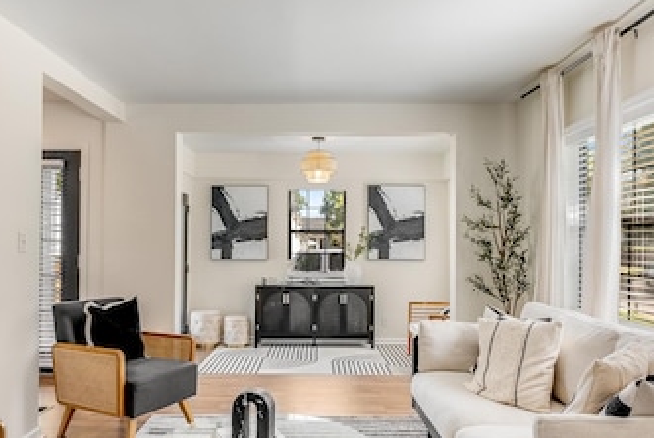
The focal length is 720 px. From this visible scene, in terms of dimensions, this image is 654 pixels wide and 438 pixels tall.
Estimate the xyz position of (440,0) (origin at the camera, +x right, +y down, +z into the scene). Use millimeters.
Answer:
(587, -1125, 3667)

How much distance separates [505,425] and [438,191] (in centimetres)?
615

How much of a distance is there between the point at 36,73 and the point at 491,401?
10.8 feet

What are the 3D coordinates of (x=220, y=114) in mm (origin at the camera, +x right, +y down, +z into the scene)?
(-980, -967, 6630)

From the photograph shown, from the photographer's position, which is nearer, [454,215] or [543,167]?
[543,167]

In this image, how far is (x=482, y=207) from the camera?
657cm

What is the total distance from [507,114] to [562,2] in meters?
2.95

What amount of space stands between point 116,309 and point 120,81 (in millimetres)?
1902

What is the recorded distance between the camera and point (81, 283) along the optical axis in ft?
21.9

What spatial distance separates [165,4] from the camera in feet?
12.1

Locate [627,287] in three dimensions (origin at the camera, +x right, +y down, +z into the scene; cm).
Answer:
(180, 41, 438)

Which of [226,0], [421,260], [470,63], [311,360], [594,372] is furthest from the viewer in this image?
[421,260]

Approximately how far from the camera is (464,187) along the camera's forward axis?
6.63 meters

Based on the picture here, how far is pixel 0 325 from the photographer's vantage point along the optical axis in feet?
12.8

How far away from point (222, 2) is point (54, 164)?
3682mm

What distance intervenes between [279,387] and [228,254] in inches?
129

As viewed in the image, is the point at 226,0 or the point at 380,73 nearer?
the point at 226,0

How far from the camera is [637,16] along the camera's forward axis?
3.95 m

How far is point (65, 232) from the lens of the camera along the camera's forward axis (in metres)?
6.67

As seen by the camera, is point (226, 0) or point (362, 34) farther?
point (362, 34)

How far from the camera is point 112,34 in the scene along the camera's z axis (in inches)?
168

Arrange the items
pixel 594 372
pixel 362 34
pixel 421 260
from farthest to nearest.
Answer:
pixel 421 260 > pixel 362 34 > pixel 594 372

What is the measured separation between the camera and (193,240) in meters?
9.13
